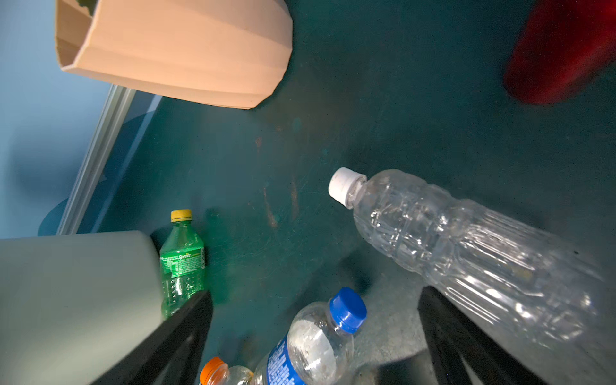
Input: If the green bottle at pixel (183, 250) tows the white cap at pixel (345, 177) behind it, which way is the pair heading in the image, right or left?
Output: Left.
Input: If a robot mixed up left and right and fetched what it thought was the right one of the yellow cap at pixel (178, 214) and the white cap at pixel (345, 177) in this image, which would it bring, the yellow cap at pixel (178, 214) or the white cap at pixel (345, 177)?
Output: The yellow cap.
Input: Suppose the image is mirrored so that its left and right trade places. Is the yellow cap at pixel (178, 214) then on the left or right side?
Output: Right.
